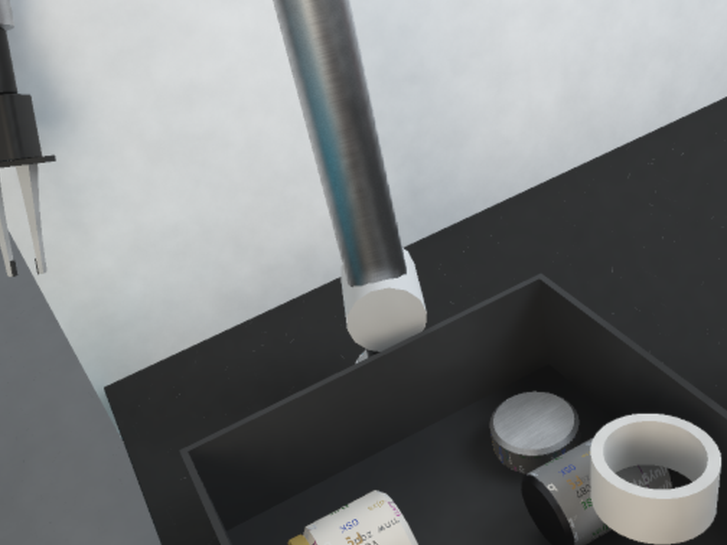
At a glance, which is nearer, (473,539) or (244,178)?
(473,539)

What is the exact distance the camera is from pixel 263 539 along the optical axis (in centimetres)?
82.8

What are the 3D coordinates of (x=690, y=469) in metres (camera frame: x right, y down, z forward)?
(0.262, 0.158, 0.695)

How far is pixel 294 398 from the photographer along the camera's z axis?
2.653 ft

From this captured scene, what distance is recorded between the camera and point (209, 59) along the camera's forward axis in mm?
959

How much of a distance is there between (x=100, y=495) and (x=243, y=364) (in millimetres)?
1240

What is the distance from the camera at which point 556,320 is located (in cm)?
88.5

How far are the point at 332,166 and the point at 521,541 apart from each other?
376 millimetres

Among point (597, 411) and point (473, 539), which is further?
point (597, 411)

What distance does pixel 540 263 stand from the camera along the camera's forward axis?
110.1 centimetres

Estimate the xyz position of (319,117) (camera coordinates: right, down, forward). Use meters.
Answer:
(-0.038, -0.134, 0.750)

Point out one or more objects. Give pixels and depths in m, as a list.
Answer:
- can (534, 430): 0.824 m

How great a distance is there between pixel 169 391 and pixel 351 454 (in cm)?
28.8

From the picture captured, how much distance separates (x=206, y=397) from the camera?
102.5cm

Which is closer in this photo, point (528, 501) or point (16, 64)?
point (528, 501)

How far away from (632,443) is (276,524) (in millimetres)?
351

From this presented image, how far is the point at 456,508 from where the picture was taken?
812 mm

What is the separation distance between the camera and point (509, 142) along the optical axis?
1.197 m
